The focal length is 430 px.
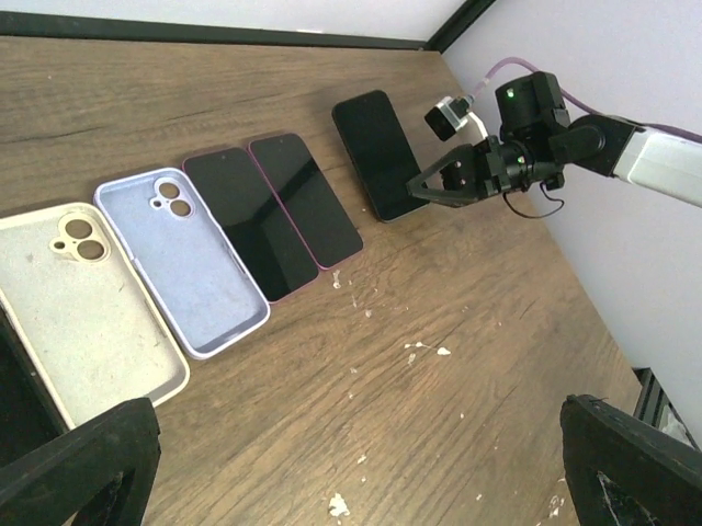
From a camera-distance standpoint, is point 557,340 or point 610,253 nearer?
point 557,340

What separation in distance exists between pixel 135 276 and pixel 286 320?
0.416 ft

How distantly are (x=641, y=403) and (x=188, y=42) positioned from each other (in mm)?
852

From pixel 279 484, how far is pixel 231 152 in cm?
28.6

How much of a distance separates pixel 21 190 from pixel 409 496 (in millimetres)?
388

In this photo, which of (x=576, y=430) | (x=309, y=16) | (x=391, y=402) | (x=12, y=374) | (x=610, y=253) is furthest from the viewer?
(x=610, y=253)

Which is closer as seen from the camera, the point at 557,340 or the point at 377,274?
the point at 377,274

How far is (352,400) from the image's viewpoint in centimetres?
38.3

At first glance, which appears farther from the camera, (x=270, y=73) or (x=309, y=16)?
(x=309, y=16)

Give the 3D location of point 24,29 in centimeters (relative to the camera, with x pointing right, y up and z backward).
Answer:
(-27.1, 19.5, -34.9)

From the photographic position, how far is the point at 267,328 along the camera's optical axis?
36.1 cm

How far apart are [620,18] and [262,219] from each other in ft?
2.13

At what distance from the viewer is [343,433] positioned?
1.196 feet

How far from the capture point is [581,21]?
2.239 feet

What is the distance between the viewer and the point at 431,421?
1.405ft

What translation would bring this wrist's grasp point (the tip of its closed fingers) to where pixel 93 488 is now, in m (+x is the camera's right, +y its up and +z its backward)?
(-0.046, -0.003, 0.022)

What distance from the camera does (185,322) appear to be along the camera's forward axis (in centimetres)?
31.9

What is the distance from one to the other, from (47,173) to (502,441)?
1.635ft

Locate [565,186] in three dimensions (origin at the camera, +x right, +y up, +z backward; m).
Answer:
(0.382, 0.145, -0.776)

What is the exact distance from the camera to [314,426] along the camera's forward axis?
13.81 inches

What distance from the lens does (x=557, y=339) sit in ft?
2.09

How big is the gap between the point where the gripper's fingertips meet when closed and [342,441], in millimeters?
289

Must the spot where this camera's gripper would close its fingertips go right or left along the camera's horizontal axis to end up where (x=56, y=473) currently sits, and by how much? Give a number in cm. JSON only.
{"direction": "left", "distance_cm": 4.6}

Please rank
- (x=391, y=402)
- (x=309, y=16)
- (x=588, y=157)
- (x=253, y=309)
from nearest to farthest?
(x=253, y=309), (x=391, y=402), (x=588, y=157), (x=309, y=16)

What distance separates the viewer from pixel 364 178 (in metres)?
0.49

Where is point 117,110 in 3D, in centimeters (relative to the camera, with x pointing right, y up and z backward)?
(-20.0, 13.2, -35.8)

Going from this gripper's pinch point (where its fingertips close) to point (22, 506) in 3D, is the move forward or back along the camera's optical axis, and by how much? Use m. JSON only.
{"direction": "back", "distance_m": 0.036}
